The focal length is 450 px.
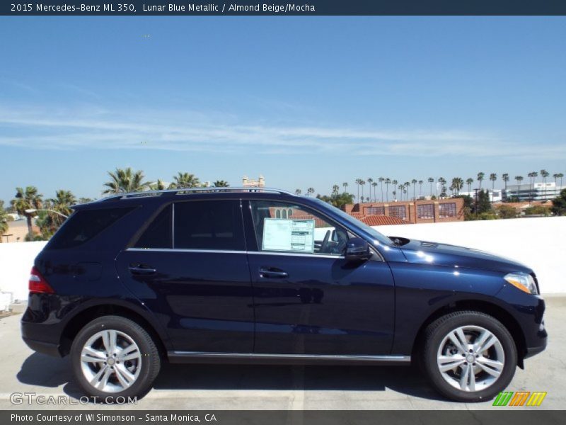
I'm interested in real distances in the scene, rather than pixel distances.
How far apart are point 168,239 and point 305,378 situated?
1.90m

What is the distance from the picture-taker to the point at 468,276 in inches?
148

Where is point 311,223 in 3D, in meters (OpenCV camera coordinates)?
(0.26, 0.10, 4.02)

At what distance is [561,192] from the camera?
5209cm

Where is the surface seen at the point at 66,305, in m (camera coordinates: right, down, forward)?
(-1.90, 0.82, 3.94)

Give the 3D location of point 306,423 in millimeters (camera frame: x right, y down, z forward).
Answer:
(185, 1646, 3490)

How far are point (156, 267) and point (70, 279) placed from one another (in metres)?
0.80

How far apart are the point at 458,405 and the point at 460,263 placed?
1.18 m

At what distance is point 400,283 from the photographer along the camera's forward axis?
148 inches

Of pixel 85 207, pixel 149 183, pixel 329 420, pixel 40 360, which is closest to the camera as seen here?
pixel 329 420

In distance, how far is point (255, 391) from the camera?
4.13 metres

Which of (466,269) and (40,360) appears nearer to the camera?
(466,269)

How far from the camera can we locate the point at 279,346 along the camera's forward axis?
383 cm

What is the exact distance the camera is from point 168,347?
3949 mm

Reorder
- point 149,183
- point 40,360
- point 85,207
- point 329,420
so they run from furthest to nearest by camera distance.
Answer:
1. point 149,183
2. point 40,360
3. point 85,207
4. point 329,420

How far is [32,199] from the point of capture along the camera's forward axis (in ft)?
161

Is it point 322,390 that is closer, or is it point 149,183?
point 322,390

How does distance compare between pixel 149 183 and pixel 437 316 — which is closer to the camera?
pixel 437 316

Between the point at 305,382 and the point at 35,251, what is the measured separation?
6.42 meters

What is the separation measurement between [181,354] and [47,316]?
4.11ft

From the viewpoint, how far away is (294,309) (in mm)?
3770

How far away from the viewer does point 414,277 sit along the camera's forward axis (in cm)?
376

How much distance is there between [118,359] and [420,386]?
275 centimetres
